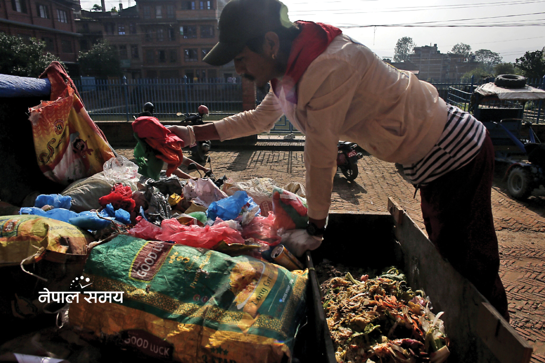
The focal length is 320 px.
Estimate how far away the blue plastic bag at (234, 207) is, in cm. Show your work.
Opposite edges: (207, 217), (251, 197)
Real size ≈ 36.4 cm
Apparent size = √((251 − 207)² + (217 − 197)²) = 48 px
Distance from the camera = focal length × real size / apparent size = 320 × 36.4 / 48 = 242.7 cm
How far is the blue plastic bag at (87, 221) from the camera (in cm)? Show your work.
Opposite edges: (69, 218), (108, 225)
Real size ≈ 23.4 cm
Apparent size = √((108 − 69)² + (225 − 218)²) = 40 px
Distance from the camera = focal length × real size / apparent size = 320 × 23.4 / 40 = 187.2 cm
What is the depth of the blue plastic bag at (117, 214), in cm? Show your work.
Opposite edges: (101, 211), (130, 222)
Real size ≈ 22.0 cm
Apparent size = √((130 − 101)² + (222 − 211)²) = 31 px
Distance from the camera = focal length × real size / apparent size = 320 × 22.0 / 31 = 227.1 cm
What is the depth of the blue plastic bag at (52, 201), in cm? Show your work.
Opposite edges: (35, 200), (71, 202)
Real size ≈ 27.0 cm
Apparent size = √((71 − 35)² + (202 − 200)²) = 36 px
Distance from the camera = focal length × real size / apparent size = 320 × 27.0 / 36 = 240.0 cm
